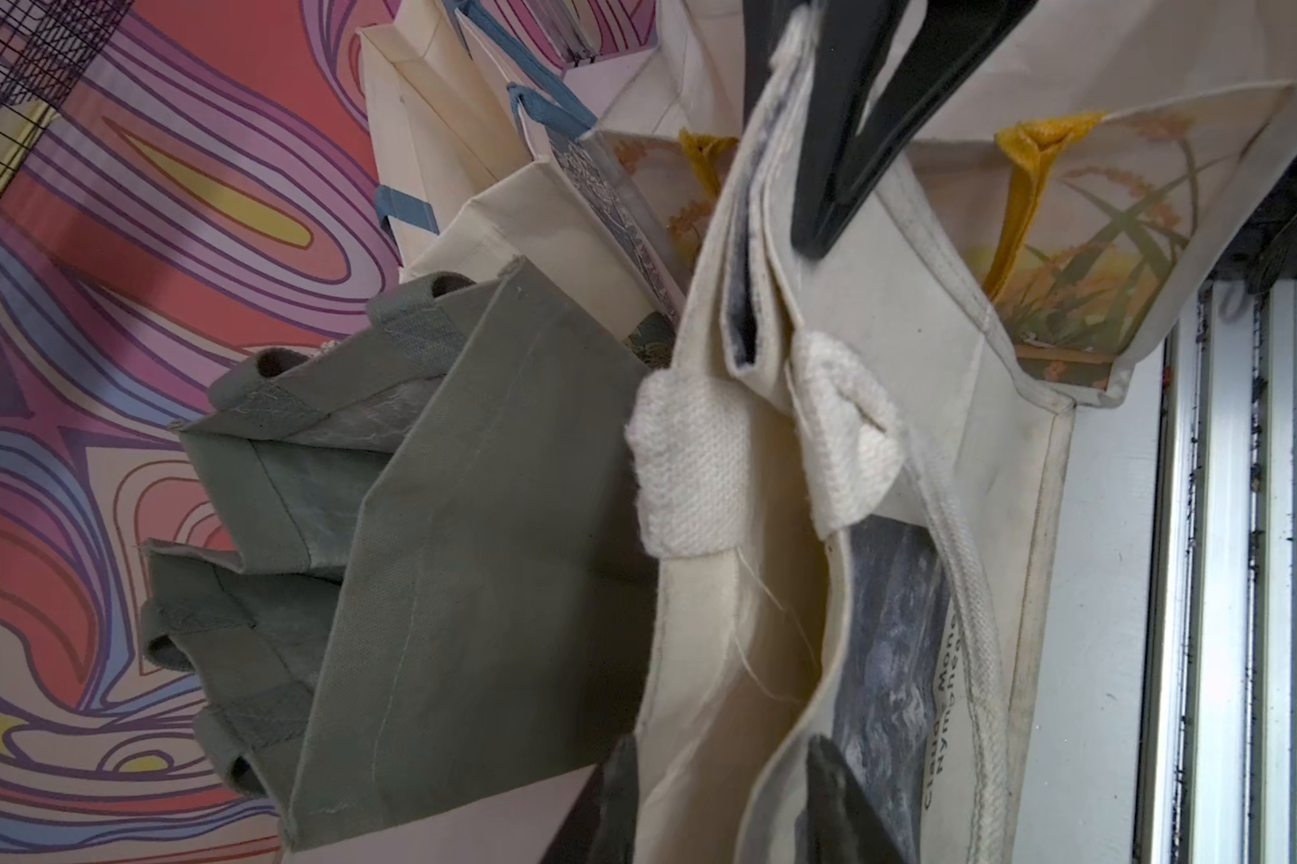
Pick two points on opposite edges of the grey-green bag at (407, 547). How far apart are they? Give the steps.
Actual size ≈ 20.1 cm
Opposite edges: (342, 342), (486, 796)
Size in pixels = √((486 − 342)² + (796 − 342)²) = 476 px
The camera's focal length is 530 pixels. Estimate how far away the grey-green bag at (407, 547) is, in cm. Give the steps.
Distance from the camera = focal length × actual size ÷ size in pixels = 530 × 20.1 ÷ 476 = 22.4 cm
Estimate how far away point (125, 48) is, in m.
0.424
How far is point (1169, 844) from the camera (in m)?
0.303
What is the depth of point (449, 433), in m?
0.209
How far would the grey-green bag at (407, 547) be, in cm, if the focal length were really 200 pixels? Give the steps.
Distance from the camera = focal length × actual size ÷ size in pixels = 200 × 20.1 ÷ 476 = 8.4 cm
